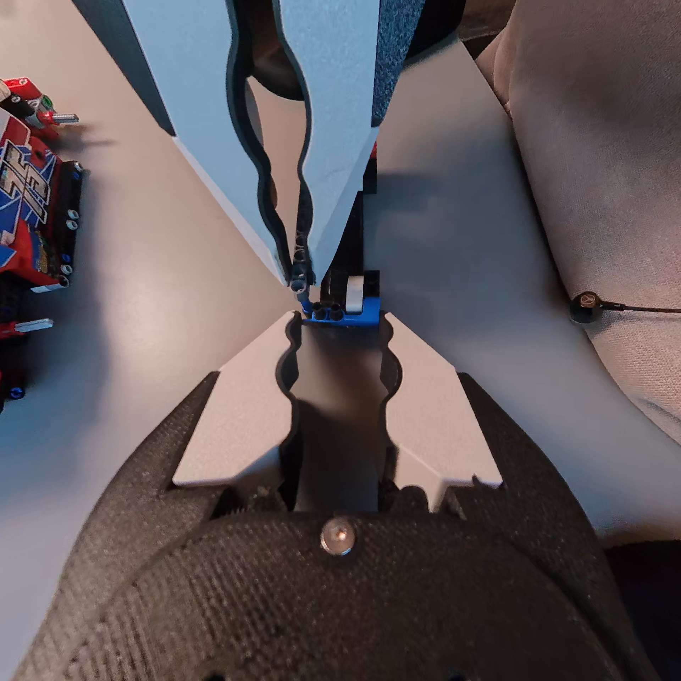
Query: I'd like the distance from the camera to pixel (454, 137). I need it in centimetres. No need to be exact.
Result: 20 cm
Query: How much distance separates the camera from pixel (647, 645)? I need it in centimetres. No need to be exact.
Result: 10 cm
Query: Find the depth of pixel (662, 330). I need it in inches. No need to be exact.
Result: 5 in
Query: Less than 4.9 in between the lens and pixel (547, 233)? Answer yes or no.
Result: No
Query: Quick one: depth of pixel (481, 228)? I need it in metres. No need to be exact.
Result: 0.18 m
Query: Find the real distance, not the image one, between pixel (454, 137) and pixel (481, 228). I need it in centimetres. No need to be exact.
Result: 8 cm
